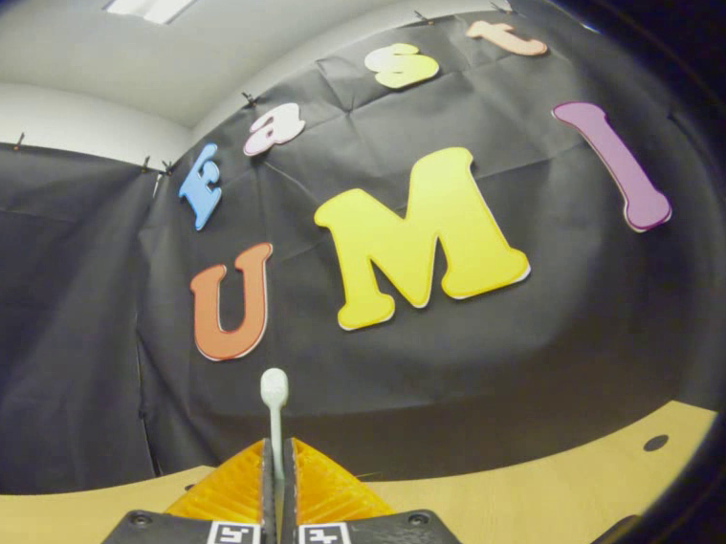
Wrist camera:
**Question:** Range to the toothbrush at pixel (275, 402)?
**Answer:** Its depth is about 13.7 centimetres.

**Question:** Is the surface at (424, 180) more in the foreground than the surface at (218, 530)?
**Answer:** no

**Question:** distance from camera to the surface at (297, 101)?
**Answer:** Maybe 85.9 centimetres.

**Question:** What's the depth to the surface at (140, 145)?
**Answer:** 140.8 centimetres.

**Question:** Is the surface at (334, 179) at a shallower depth than the surface at (483, 215)?
**Answer:** no

**Question:** What's the spatial distance between the surface at (334, 179) and the toothbrush at pixel (275, 402)?
**Answer:** I get 63.8 centimetres.

